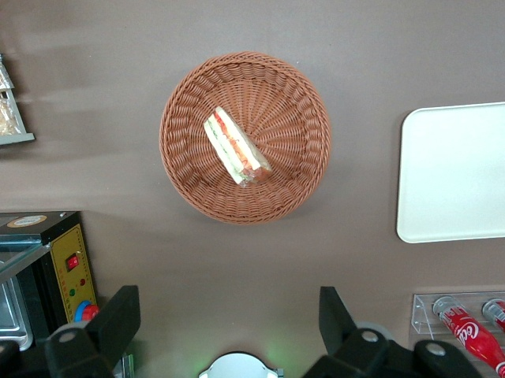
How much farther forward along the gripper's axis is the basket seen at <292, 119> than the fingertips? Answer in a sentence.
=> The forward distance from the fingertips along the tool axis to the basket seen at <292, 119> is 41.4 centimetres.
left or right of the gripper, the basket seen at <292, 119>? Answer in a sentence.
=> Relative to the gripper, the basket seen at <292, 119> is on the right.
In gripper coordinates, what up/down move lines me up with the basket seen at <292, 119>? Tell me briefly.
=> Move 11.9 centimetres up.
